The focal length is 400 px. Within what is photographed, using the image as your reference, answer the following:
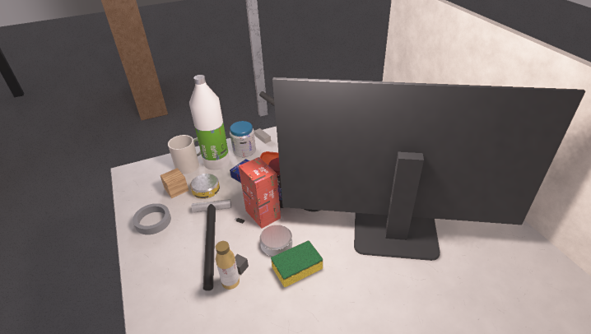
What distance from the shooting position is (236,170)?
126.0 centimetres

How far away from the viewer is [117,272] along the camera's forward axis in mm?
1866

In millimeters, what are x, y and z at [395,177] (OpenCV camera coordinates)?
(232, 24, 919)

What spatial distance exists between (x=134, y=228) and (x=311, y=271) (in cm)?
52.2

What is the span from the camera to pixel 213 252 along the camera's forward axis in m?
1.03

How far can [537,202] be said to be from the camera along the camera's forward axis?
1038 millimetres

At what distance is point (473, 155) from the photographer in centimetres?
88.1

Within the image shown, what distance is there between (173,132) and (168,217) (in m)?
1.74

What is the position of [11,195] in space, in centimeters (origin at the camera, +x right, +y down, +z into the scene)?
(-161.8, 16.2, 231.3)

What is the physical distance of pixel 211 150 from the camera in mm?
1267

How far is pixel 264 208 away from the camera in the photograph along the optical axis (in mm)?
1074

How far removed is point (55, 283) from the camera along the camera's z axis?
1835mm

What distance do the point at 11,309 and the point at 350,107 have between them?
176.5 centimetres

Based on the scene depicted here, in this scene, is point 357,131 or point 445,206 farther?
point 445,206

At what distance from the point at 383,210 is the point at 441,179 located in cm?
16.8

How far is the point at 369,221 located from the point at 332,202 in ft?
0.46

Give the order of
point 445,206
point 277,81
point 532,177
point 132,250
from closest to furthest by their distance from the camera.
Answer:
point 277,81, point 532,177, point 445,206, point 132,250

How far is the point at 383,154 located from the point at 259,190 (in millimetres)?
328

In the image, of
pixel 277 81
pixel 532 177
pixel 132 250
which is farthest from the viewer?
pixel 132 250

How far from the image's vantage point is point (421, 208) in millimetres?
1004

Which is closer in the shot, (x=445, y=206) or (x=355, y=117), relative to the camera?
(x=355, y=117)

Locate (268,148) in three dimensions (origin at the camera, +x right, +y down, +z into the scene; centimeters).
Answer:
(-9.3, -6.5, 140.0)
